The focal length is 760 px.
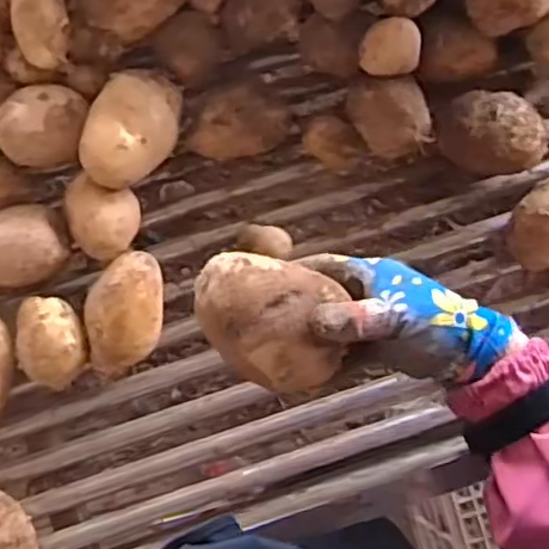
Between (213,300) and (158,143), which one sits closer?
(213,300)

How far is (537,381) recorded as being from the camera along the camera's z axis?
18.85 inches

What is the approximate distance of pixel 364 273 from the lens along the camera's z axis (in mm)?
518

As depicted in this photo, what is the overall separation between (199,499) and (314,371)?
0.21 metres

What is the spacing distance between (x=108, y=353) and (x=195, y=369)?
7.4 centimetres

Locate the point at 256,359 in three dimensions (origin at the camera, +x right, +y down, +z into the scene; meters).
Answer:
(-0.012, 0.054, 0.478)

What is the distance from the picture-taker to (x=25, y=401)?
25.37 inches

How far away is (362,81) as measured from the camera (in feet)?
2.10

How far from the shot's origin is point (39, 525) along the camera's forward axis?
2.036ft

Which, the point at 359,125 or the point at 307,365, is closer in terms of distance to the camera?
the point at 307,365

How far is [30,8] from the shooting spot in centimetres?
56.9

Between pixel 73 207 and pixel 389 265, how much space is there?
0.828 feet

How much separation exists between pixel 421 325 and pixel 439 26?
0.922ft

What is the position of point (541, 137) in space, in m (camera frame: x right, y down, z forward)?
(0.209, -0.106, 0.604)

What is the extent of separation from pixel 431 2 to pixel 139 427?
413 millimetres

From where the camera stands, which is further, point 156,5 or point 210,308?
point 156,5

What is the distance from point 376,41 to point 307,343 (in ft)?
0.87

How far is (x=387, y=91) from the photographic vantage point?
24.59 inches

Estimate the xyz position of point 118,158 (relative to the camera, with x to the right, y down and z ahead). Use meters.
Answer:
(-0.117, -0.087, 0.581)

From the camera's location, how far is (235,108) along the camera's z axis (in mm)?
612

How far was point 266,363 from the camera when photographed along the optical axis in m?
0.48
